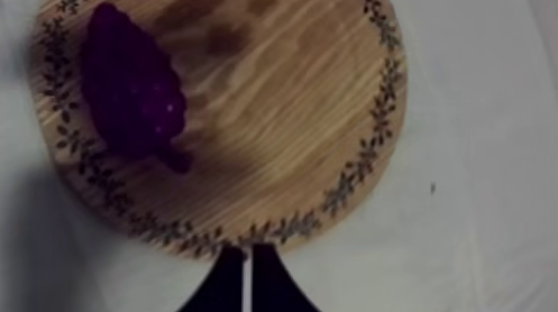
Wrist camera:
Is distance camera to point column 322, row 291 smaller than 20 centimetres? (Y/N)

N

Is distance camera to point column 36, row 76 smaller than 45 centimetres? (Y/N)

Y

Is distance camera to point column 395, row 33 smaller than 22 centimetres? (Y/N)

N

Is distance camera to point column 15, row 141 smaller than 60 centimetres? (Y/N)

Y

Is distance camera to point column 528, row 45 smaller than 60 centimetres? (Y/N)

Y

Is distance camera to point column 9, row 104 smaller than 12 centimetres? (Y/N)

N

